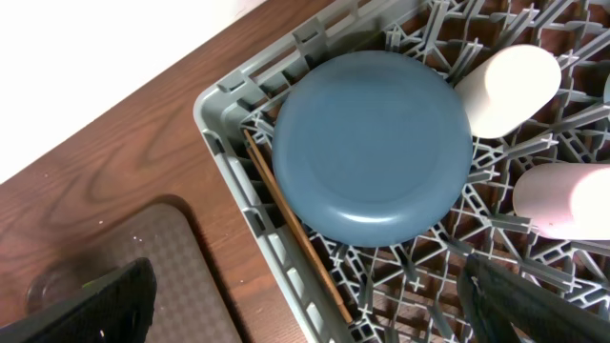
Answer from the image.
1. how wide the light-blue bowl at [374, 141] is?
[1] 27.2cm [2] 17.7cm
[2] 17.7cm
